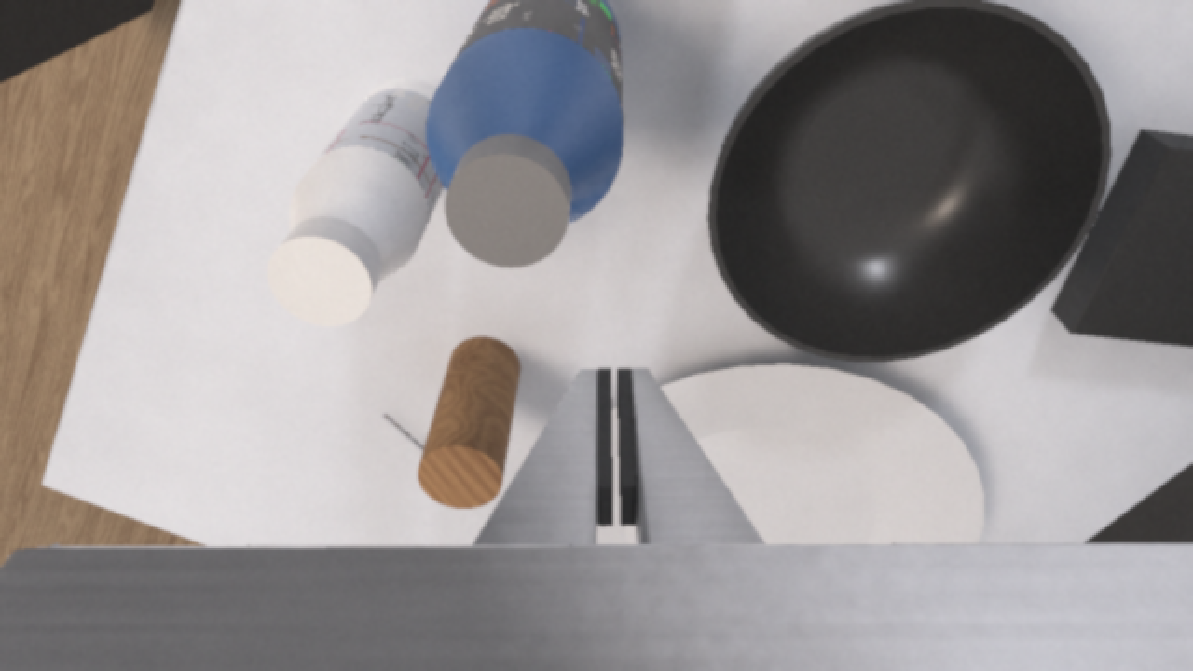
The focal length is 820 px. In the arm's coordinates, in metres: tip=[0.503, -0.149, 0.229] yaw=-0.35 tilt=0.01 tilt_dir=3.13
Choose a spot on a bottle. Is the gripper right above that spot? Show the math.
Bottle: pixel (528, 125)
Going straight down, the gripper lands at: (614, 104)
Error right in the image ≈ -0.021 m
Error up in the image ≈ 0.003 m
Image right, in the arm's axes = (cos(yaw), sin(yaw)) = (cos(-0.35), sin(-0.35)) = (0.939, -0.343)
Image up, in the arm's axes = (-sin(yaw), cos(yaw)) = (0.343, 0.939)
Move = error right × image right + error up × image up = -0.021 × (0.939, -0.343) + 0.003 × (0.343, 0.939) = (-0.019, 0.010) m
Goal = tip + move = (0.503, -0.149) + (-0.019, 0.010) = (0.484, -0.139) m
Length of the move = √((-0.019)² + 0.010²) = 0.021 m
Lined up (within 0.02 m)? 0.021 ≥ 0.02, so no
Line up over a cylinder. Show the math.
Cylinder: pixel (470, 425)
Going straight down, the gripper lands at: (614, 104)
Error right in the image ≈ -0.060 m
Error up in the image ≈ -0.151 m
Image right, in the arm's axes = (cos(yaw), sin(yaw)) = (cos(-0.35), sin(-0.35)) = (0.939, -0.343)
Image up, in the arm's axes = (-sin(yaw), cos(yaw)) = (0.343, 0.939)
Move = error right × image right + error up × image up = -0.060 × (0.939, -0.343) + (-0.151) × (0.343, 0.939) = (-0.108, -0.121) m
Goal = tip + move = (0.503, -0.149) + (-0.108, -0.121) = (0.395, -0.270) m
Length of the move = √((-0.108)² + (-0.121)²) = 0.162 m
Lined up before moving (within 0.02 m)? 0.162 ≥ 0.02, so no
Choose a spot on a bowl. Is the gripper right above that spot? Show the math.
Bowl: pixel (908, 179)
Going straight down, the gripper lands at: (614, 104)
Error right in the image ≈ 0.126 m
Error up in the image ≈ -0.067 m
Image right, in the arm's axes = (cos(yaw), sin(yaw)) = (cos(-0.35), sin(-0.35)) = (0.939, -0.343)
Image up, in the arm's axes = (-sin(yaw), cos(yaw)) = (0.343, 0.939)
Move = error right × image right + error up × image up = 0.126 × (0.939, -0.343) + (-0.067) × (0.343, 0.939) = (0.095, -0.106) m
Goal = tip + move = (0.503, -0.149) + (0.095, -0.106) = (0.598, -0.255) m
Length of the move = √(0.095² + (-0.106)²) = 0.142 m
Lined up (within 0.02 m)? 0.142 ≥ 0.02, so no
